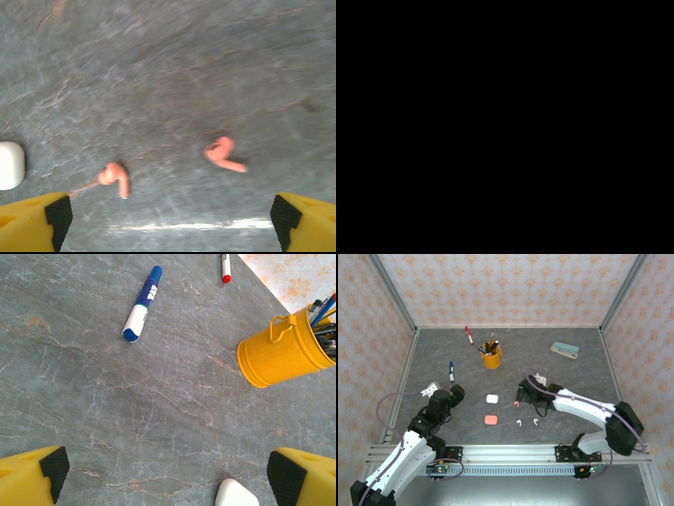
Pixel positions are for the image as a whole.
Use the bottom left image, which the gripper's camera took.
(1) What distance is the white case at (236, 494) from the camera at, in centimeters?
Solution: 24.0 cm.
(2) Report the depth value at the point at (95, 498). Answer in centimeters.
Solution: 17.8 cm.
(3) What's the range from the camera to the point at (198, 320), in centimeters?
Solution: 32.5 cm.
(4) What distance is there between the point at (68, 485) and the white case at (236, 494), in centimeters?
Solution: 18.5 cm.
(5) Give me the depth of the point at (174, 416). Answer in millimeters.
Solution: 247 mm.
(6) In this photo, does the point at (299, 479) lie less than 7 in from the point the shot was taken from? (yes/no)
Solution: Yes.
